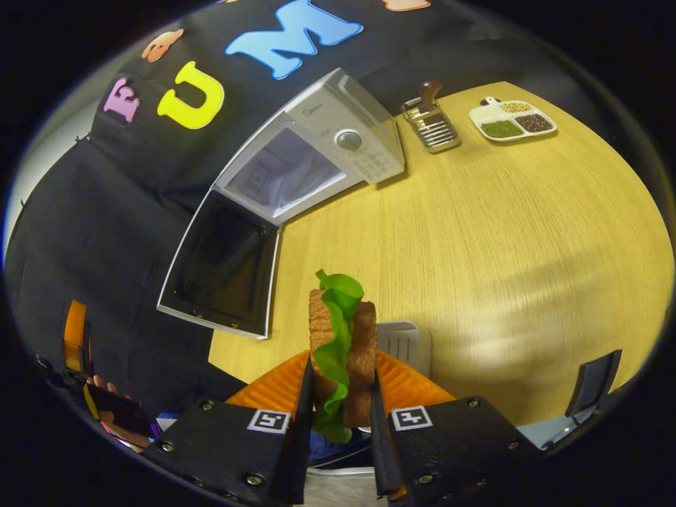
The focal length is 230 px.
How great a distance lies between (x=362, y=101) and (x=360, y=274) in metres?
0.365

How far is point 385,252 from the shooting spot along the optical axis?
338 mm

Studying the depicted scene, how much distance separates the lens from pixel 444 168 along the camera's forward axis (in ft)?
1.102

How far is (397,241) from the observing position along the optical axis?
0.332 metres

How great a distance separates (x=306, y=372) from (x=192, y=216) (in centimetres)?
122.5

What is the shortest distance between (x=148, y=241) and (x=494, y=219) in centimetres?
161.8

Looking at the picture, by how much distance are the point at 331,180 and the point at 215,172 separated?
65.1 centimetres

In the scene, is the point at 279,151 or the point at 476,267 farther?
the point at 279,151

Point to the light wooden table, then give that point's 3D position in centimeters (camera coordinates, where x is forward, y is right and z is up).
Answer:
(520,232), at (20.7, 22.0, 3.0)

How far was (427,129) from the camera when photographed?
32.6 centimetres

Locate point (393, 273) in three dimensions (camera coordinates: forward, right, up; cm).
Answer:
(30.8, 7.9, -3.2)

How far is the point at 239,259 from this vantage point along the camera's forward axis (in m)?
0.458

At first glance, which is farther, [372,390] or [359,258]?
[359,258]

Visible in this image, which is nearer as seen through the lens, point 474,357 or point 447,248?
point 474,357

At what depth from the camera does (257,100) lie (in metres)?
0.534

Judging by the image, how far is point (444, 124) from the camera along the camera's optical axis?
0.302 meters

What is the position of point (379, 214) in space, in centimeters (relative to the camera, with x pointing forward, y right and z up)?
(38.7, 7.4, 7.8)

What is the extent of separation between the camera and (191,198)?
3.045ft

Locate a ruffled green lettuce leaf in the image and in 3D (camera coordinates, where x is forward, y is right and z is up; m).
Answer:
(340, 338), at (0.108, 0.001, -0.049)
